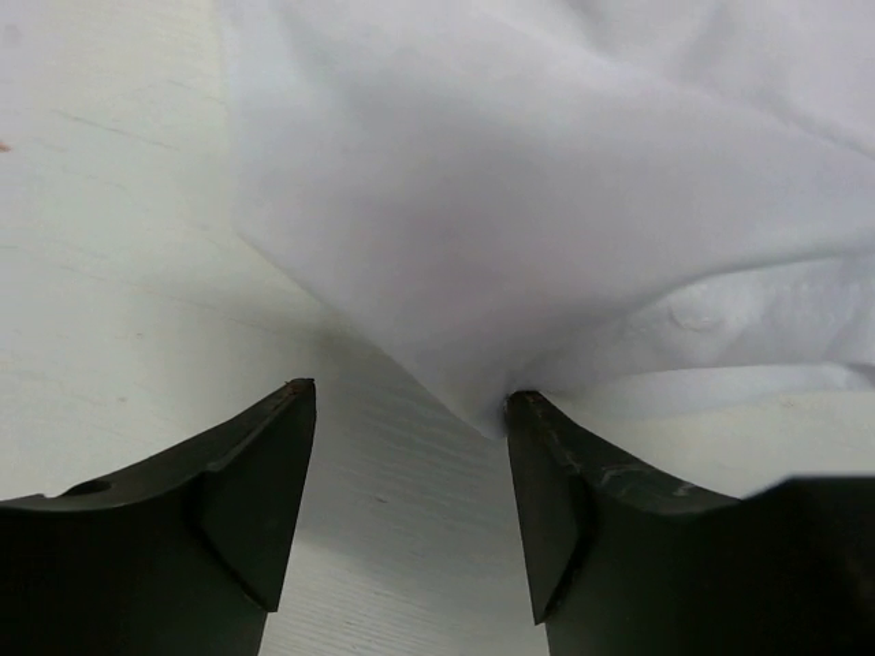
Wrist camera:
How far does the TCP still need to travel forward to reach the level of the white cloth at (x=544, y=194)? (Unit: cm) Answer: That'd be 2.7 cm.
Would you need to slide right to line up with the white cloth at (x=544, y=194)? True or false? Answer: true
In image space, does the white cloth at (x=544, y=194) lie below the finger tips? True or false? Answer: False.
